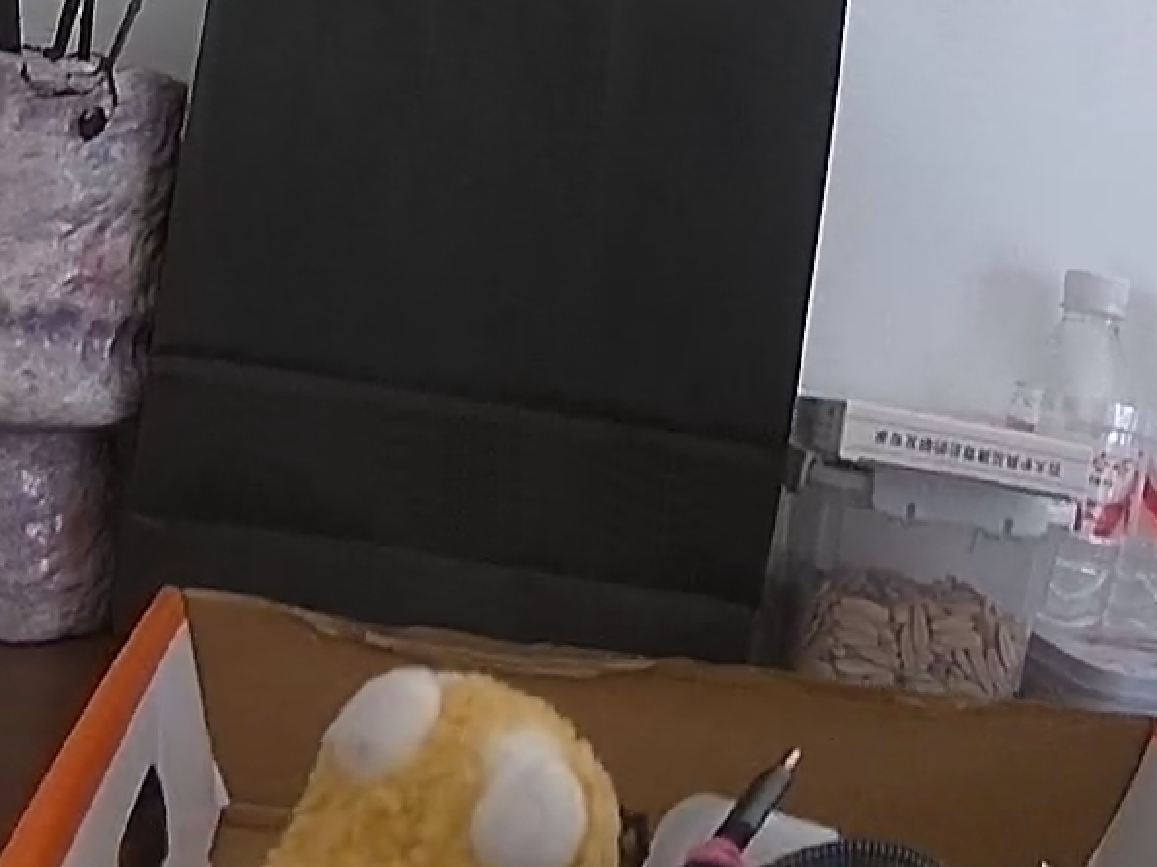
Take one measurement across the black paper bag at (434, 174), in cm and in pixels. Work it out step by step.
True size ≈ 25.0 cm
Endpoints: (187, 140), (816, 228)
Apparent size = √((816 − 187)² + (228 − 140)²) = 635 px
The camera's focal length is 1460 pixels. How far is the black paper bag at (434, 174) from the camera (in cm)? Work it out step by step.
Depth = focal length × true size ÷ apparent size = 1460 × 25.0 ÷ 635 = 57.5 cm
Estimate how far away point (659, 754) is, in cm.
43.7
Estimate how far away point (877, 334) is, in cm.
66.1
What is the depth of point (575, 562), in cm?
57.7
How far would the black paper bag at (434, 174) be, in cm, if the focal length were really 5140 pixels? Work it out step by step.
Depth = focal length × true size ÷ apparent size = 5140 × 25.0 ÷ 635 = 202.4 cm
